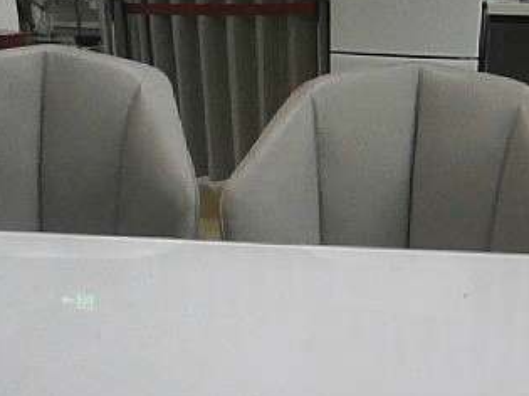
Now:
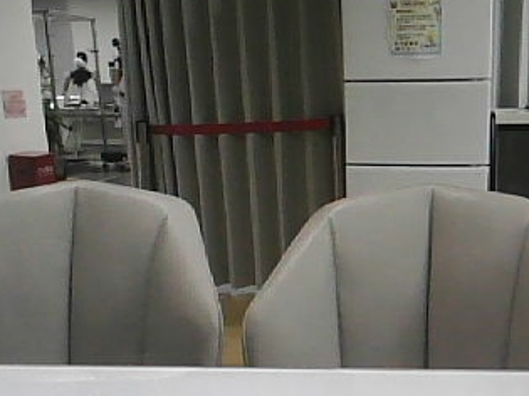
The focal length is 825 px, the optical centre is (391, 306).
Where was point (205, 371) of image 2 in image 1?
[182, 244]
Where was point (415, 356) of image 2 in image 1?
[396, 241]
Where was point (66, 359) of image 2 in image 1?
[37, 226]
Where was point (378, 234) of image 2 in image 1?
[362, 112]
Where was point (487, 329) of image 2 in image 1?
[471, 215]
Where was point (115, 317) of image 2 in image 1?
[87, 190]
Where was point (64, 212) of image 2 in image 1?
[33, 77]
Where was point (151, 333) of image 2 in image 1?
[126, 206]
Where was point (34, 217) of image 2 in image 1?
[1, 80]
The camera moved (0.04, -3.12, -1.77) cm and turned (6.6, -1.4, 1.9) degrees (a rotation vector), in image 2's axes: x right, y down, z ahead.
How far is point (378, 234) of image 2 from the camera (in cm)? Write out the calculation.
Match in image 1: (362, 112)
Lens distortion: small
Without the rotation = (362, 112) rotated by (-6.6, 1.4, -1.9) degrees = (378, 211)
Shift in y = 211 - 234 = -23 px
Pixels from centre = 211 - 306 = -95 px
Depth = (focal length * move down - pixels from centre * move ahead) / shift = (825 * (-3.12) - (-95) * (-1.77)) / (-23) = (-2574 - 168.15) / (-23) = -2742.15 / (-23) = 119.2 cm
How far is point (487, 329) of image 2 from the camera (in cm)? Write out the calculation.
Match in image 1: (471, 215)
Lens distortion: small
Without the rotation = (471, 215) rotated by (-6.6, 1.4, -1.9) degrees = (489, 307)
Shift in y = 307 - 329 = -22 px
Pixels from centre = 307 - 306 = 1 px
Depth = (focal length * move down - pixels from centre * move ahead) / shift = (825 * (-3.12) - 1 * (-1.77)) / (-22) = (-2574 - (-1.77)) / (-22) = -2572.23 / (-22) = 116.9 cm
